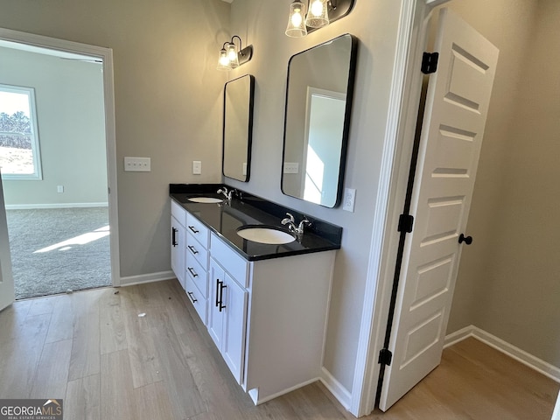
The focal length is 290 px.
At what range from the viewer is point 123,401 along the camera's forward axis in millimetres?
1505

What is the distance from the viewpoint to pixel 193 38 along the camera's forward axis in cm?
263

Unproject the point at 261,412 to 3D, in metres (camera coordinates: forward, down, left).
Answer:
(1.50, 1.04, 0.10)

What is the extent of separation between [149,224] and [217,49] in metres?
1.78

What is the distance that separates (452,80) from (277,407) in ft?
6.00

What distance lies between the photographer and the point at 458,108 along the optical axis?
142 centimetres

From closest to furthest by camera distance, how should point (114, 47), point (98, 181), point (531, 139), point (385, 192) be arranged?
point (385, 192)
point (531, 139)
point (114, 47)
point (98, 181)

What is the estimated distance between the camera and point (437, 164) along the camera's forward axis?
4.54 ft

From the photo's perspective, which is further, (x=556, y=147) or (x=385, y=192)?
(x=556, y=147)

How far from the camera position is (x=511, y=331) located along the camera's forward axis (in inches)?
83.7

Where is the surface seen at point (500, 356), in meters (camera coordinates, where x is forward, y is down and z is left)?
(2.10, 1.06, -1.59)

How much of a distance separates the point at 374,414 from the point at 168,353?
50.1 inches

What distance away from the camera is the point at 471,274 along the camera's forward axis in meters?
2.15

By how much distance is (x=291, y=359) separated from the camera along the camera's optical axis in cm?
160

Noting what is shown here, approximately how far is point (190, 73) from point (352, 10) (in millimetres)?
1726

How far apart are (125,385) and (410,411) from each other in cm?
156

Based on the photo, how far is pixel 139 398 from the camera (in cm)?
153

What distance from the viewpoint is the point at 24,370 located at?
1.67 metres

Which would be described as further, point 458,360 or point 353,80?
point 458,360

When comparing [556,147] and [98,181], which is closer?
[556,147]

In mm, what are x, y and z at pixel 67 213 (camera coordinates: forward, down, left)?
(5254, 71, 3826)

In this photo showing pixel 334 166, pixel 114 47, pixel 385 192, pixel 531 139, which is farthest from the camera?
pixel 114 47

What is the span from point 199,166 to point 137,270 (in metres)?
1.17
